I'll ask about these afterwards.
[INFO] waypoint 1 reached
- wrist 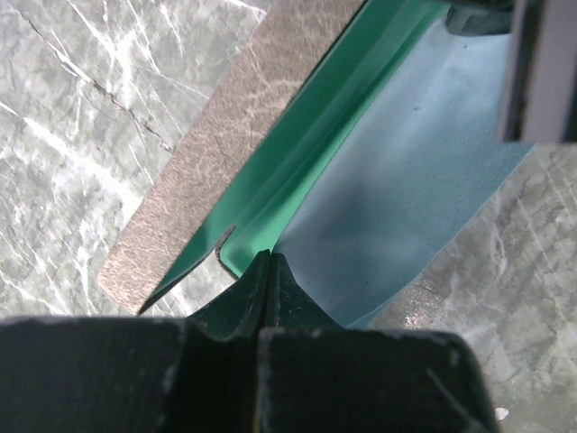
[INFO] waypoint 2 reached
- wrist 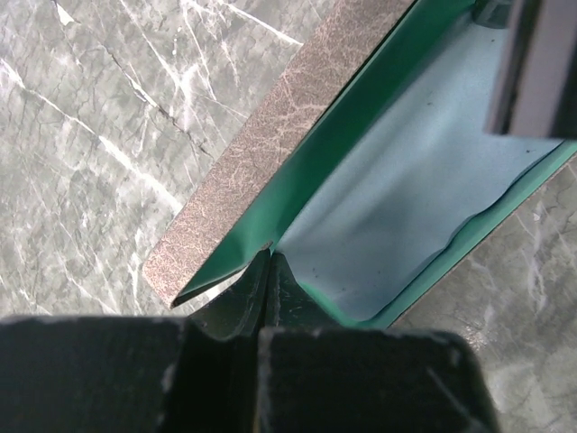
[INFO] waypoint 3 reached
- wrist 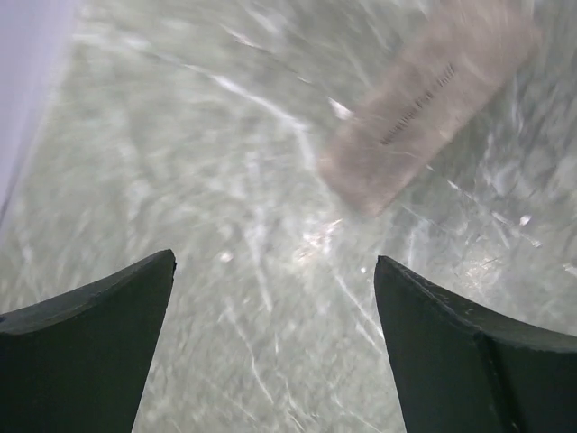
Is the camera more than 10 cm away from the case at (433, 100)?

yes

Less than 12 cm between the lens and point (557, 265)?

no

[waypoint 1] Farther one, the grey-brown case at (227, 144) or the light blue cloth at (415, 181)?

light blue cloth

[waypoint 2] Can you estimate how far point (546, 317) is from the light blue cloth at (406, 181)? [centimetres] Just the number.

8.2

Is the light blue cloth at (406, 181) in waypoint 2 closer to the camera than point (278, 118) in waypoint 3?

yes

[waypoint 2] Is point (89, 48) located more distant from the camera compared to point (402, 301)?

yes

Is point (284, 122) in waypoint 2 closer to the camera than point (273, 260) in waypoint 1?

yes

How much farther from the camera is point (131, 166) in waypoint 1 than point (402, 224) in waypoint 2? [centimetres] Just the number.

3.0

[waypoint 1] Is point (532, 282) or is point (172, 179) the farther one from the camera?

point (532, 282)

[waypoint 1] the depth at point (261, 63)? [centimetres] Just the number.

8.0

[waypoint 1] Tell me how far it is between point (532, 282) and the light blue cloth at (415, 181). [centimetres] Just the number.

6.7

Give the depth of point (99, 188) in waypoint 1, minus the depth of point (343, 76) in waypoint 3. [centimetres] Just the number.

-9.6

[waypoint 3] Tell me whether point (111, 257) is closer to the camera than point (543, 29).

no

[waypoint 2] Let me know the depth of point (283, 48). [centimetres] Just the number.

18.1

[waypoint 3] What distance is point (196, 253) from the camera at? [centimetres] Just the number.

36.7

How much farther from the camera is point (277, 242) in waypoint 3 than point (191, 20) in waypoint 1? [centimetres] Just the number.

16.5

